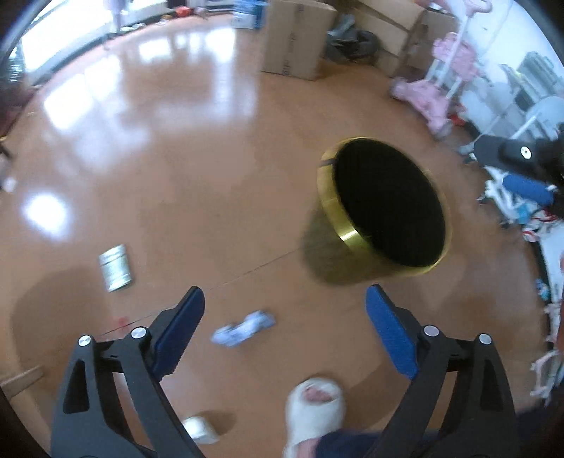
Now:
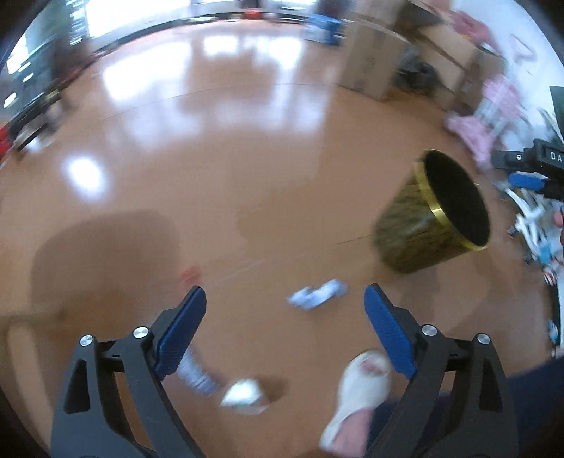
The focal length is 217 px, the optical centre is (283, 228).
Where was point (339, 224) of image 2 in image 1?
[258, 243]
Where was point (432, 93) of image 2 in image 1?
[374, 61]
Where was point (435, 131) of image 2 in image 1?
[381, 102]
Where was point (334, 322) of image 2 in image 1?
[267, 354]
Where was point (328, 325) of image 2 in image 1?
[261, 358]
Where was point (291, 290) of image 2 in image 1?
[214, 328]
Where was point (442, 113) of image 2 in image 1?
[389, 80]
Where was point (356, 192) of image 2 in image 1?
[278, 199]
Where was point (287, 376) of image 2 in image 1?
[231, 409]
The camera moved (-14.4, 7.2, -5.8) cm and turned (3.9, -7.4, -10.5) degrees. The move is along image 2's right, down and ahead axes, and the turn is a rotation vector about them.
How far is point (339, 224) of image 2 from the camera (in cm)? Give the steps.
Match in image 1: (258, 243)
Lens distortion: small
With the camera's turn undone = (258, 243) rotated by (-3.9, 7.4, 10.5) degrees = (282, 255)
Parallax in x = 282 - 339 = -57 px
Pixels from centre = 282 - 283 = -1 px
Depth = (focal length * move right - pixels from centre * move ahead) / parallax = (217 * (-14.4) - (-1) * (-5.8)) / (-57) = (-3124.8 - 5.8) / (-57) = -3130.6 / (-57) = 54.9 cm
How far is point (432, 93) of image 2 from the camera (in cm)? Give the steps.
Match in image 1: (374, 61)
Lens distortion: too large to triangulate
Depth by eye: about 113.0 cm
